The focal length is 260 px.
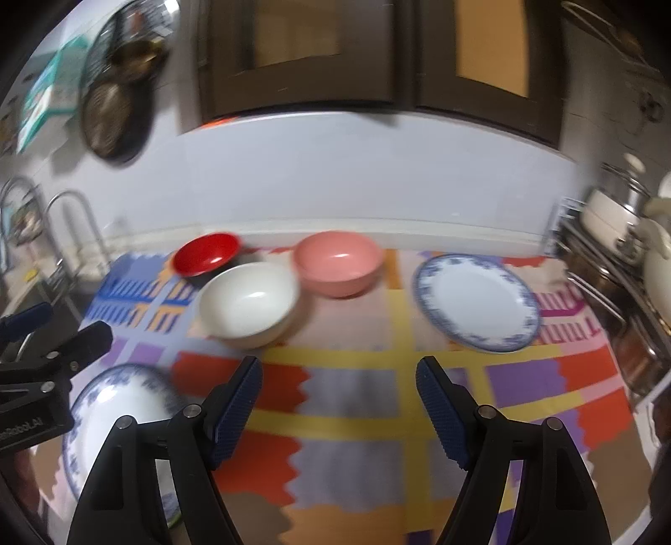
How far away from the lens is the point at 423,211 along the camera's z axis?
1.387ft

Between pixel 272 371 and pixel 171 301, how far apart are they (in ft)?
0.766

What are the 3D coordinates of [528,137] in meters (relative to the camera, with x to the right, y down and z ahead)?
(0.378, -0.302, 0.346)

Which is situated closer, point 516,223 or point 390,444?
point 390,444

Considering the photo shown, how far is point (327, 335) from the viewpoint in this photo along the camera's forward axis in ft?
1.041

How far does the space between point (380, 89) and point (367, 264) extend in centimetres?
25.7

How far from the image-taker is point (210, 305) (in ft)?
1.005

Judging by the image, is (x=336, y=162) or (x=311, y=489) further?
(x=336, y=162)

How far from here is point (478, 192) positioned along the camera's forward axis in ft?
1.272

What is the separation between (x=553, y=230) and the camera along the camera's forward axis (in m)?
0.378

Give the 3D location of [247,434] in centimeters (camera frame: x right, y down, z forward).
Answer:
(-9.1, 14.4, 21.4)

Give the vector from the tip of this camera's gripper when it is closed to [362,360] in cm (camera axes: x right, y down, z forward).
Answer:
(2.5, 4.5, 15.9)

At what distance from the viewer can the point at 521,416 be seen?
0.210 m

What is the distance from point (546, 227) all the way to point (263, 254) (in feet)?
1.913

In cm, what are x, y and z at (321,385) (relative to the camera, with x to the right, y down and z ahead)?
(-1.9, 10.3, 26.3)

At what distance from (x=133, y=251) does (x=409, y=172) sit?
61.1 cm

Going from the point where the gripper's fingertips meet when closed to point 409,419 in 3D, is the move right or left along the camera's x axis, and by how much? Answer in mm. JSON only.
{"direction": "right", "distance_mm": 69}

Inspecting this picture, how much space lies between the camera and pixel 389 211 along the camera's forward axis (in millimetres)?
426

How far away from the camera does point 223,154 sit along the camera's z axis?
36.0 centimetres

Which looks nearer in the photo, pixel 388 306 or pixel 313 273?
pixel 388 306

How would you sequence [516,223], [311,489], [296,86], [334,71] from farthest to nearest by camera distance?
[516,223]
[296,86]
[334,71]
[311,489]

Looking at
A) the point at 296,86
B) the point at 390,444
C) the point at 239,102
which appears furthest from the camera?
the point at 239,102

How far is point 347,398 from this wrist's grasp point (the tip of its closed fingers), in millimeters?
144

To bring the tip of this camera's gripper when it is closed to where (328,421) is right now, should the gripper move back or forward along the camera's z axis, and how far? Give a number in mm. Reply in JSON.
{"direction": "forward", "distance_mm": 100}

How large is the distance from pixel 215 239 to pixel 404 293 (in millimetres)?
321

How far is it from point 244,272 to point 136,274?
0.310 m

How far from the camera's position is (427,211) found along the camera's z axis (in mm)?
421
